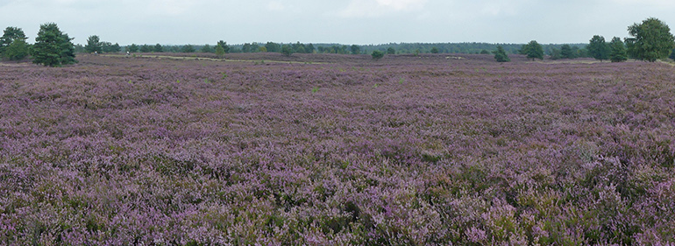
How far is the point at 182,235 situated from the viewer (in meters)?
5.27

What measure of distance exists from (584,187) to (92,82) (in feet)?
75.9

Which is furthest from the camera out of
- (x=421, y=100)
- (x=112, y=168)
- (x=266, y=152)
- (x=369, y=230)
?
(x=421, y=100)

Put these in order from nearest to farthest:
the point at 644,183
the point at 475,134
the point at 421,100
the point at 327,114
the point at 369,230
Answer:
the point at 369,230 → the point at 644,183 → the point at 475,134 → the point at 327,114 → the point at 421,100

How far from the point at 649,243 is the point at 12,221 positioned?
6271mm

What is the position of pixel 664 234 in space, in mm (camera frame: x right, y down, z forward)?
(2915, 1022, 5217)

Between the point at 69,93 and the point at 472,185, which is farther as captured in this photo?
the point at 69,93

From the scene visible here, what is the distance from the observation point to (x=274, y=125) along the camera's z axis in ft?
46.3

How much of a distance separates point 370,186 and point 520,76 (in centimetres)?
3280

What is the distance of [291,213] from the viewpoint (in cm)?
595

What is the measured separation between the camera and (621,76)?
1359 inches

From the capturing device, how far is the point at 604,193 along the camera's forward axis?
21.2 ft

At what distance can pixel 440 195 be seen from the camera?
686cm

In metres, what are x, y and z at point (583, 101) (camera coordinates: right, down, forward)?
(8.58, -0.76, 20.19)

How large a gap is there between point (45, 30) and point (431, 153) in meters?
76.6

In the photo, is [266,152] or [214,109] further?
[214,109]

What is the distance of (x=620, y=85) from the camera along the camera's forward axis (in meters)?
25.8

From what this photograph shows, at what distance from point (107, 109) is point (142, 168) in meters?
10.0

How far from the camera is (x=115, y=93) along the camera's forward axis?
2044 centimetres

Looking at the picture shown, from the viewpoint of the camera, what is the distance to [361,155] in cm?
983

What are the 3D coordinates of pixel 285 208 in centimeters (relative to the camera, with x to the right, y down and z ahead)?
(-69, 108, 651)

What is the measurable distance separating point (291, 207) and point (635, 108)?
1342 cm

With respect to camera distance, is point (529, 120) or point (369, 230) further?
point (529, 120)
